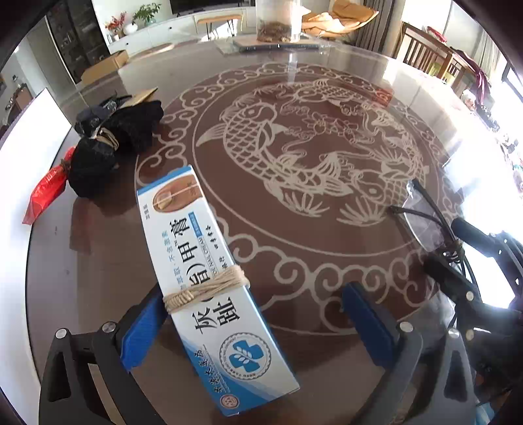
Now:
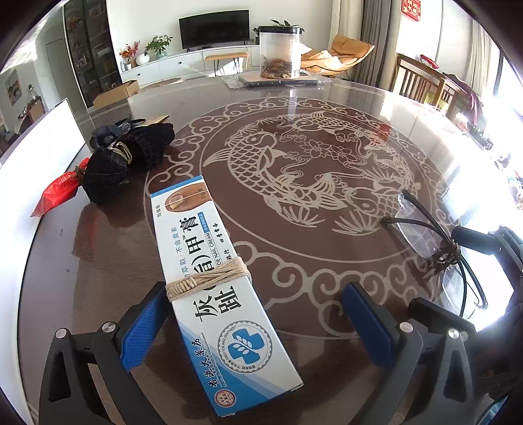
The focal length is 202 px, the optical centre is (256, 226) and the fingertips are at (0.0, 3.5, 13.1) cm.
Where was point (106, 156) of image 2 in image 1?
[89, 149]
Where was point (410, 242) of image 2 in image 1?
[416, 234]
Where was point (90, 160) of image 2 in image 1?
[75, 153]
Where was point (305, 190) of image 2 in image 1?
[308, 173]
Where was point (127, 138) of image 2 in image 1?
[111, 124]
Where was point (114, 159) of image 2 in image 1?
[98, 150]
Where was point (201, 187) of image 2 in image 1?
[190, 181]
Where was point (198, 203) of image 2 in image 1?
[188, 201]
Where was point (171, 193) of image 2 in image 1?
[158, 190]
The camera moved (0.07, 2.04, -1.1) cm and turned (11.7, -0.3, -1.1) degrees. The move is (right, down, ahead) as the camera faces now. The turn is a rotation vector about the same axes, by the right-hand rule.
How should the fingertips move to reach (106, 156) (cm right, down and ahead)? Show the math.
Match in image 1: (89, 149)
Lens distortion: too large to triangulate
Depth by eye ≈ 13.5 cm
Right of the camera ≈ -13.4 cm
Down from the camera ≈ -6.3 cm
Offset = (right, down, depth) − fingertips = (-13.4, -6.3, 13.5) − (0.0, 3.5, 13.1) = (-13.4, -9.8, 0.4) cm
Is that point where the fingertips would close? no
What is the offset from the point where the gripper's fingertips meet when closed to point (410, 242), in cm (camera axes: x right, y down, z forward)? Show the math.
Match in image 1: (416, 234)
Lens distortion: noticeable, but triangulation still works here
Corrected for the turn = (416, 234) rotated by (-11.7, 0.3, 1.1) degrees = (422, 280)
Shift in y = 280 − 242 = 38 px
Pixels from centre = 280 − 226 = 54 px
Depth = (focal length × move down − pixels from centre × move ahead) ÷ shift = (202 × 2.04 − 54 × (-1.1)) ÷ 38 = (412.08 − (-59.4)) ÷ 38 = 471.48 ÷ 38 = 12.4 cm
Right of the camera ≈ 12.1 cm
Down from the camera ≈ 1.2 cm
Offset = (right, down, depth) − fingertips = (12.1, 1.2, 12.4) − (0.0, 3.5, 13.1) = (12.1, -2.3, -0.7) cm
Is that point where the fingertips would close? no
